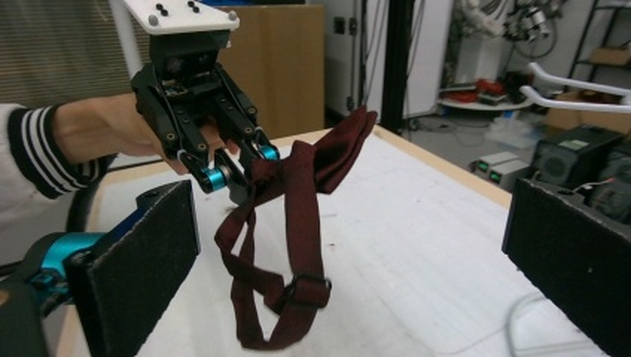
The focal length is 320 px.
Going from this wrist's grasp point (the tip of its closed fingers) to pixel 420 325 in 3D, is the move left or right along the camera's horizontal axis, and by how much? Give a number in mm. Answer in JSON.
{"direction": "right", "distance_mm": 84}

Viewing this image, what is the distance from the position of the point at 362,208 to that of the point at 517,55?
3.413 m

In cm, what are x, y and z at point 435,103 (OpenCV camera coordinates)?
(97.3, -61.4, 260.9)

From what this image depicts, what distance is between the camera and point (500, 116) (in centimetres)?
266.5

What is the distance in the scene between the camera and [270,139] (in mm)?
2092

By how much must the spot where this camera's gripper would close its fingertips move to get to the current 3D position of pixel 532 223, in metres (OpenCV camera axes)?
(0.047, 0.003, -0.029)

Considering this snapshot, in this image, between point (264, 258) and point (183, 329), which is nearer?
point (183, 329)

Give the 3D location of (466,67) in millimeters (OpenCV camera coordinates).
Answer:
(1370, -1009, 2907)

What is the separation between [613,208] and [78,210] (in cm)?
189.8

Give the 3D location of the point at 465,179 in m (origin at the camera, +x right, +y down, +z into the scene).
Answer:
(0.253, 0.000, 0.543)

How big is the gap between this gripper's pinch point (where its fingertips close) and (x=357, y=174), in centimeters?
42.8

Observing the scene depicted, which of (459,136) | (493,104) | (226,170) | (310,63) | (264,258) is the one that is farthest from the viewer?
(493,104)

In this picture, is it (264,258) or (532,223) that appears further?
(264,258)

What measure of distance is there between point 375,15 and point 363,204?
1253 millimetres

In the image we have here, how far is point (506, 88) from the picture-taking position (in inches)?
109.91

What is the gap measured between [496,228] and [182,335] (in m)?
0.371

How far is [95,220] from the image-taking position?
44.2 cm

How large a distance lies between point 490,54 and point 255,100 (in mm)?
2149

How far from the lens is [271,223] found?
1.386ft

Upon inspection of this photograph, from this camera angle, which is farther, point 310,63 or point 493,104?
point 493,104

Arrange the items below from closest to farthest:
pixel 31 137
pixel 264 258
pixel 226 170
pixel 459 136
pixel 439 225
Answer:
pixel 226 170, pixel 31 137, pixel 264 258, pixel 439 225, pixel 459 136

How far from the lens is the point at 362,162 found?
0.577 metres

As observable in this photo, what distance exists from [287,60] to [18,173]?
1.818m

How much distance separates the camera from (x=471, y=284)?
0.323 meters

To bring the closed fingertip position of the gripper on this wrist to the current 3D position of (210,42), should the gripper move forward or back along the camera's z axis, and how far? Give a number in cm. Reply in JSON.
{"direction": "forward", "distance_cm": 11.1}

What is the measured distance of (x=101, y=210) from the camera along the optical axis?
46.6 cm

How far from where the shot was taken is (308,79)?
2042 mm
